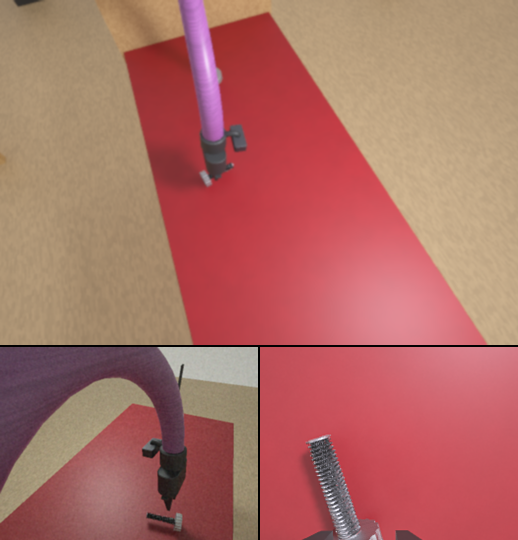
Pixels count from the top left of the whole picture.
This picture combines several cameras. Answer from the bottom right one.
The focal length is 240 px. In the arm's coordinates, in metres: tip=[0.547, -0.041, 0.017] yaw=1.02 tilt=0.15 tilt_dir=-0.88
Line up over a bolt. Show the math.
Bolt: pixel (342, 503)
Spot straight below the gripper: (373, 495)
Offset right in the image ≈ -0.020 m
Offset up in the image ≈ 0.006 m (measured parallel to the ground, though from here the point appears below the landing spot)
Image right, in the arm's axes = (cos(yaw), sin(yaw)) = (cos(1.02), sin(1.02)) = (0.523, 0.852)
Image up, in the arm's axes = (-sin(yaw), cos(yaw)) = (-0.852, 0.523)
Move = offset right × image right + offset up × image up = -0.020 × (0.523, 0.852) + 0.006 × (-0.852, 0.523) = (-0.016, -0.014) m
New position = tip + move = (0.547, -0.041) + (-0.016, -0.014) = (0.531, -0.055) m
Distance to move = √((-0.016)² + (-0.014)²) = 0.021 m
Lined up already (within 0.02 m)? 0.021 ≥ 0.02, so no
